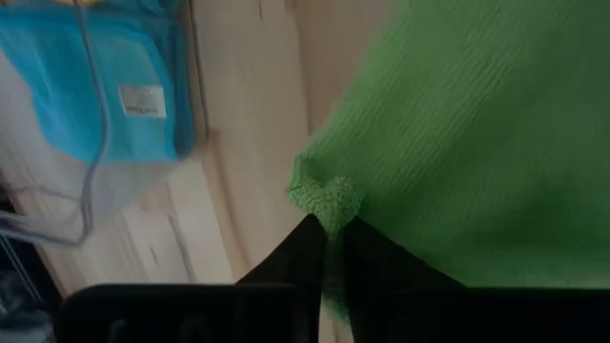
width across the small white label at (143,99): 19 mm
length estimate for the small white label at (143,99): 26 mm
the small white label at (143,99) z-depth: 197 mm
